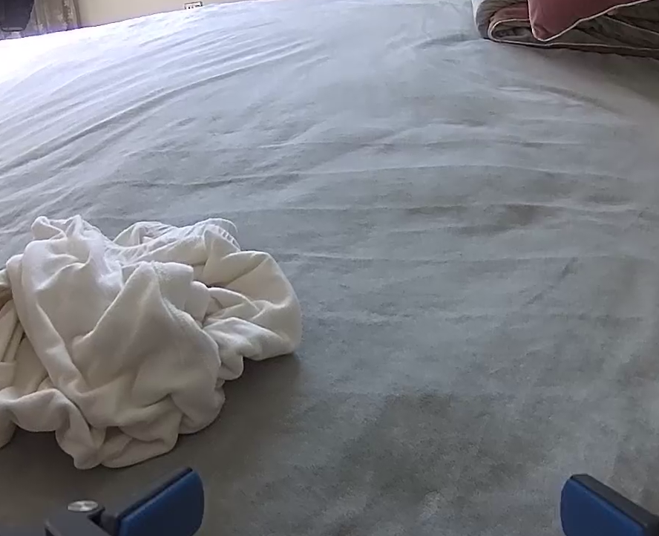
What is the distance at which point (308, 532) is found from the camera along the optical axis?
0.196m

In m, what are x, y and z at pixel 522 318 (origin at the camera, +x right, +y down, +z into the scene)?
(0.105, 0.026, 0.288)

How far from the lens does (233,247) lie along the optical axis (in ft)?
0.972

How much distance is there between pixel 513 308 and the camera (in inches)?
11.62

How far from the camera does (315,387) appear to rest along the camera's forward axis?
10.14 inches

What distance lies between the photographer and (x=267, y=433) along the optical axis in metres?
0.237

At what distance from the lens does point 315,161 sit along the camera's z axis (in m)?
0.471

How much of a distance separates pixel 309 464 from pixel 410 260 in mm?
160

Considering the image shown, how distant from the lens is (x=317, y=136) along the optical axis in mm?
517

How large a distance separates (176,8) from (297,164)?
2.307m

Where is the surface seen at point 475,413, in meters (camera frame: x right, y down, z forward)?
(0.065, 0.065, 0.235)

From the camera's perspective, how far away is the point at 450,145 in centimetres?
48.2

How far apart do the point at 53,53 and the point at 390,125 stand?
3.519 ft

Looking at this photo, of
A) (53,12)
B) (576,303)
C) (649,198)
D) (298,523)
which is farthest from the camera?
(53,12)

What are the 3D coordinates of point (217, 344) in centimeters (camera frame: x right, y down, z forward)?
(-5.1, 3.4, 24.7)

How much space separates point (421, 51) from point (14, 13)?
6.913 ft

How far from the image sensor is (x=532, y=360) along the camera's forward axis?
261 millimetres

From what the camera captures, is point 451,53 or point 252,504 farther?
point 451,53

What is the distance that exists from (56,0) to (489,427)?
9.192ft

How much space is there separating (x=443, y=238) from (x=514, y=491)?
0.630ft

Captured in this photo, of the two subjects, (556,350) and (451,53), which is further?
(451,53)

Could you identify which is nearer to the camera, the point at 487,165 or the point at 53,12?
the point at 487,165

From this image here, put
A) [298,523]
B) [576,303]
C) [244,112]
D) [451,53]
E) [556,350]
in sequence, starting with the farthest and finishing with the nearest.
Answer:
1. [451,53]
2. [244,112]
3. [576,303]
4. [556,350]
5. [298,523]
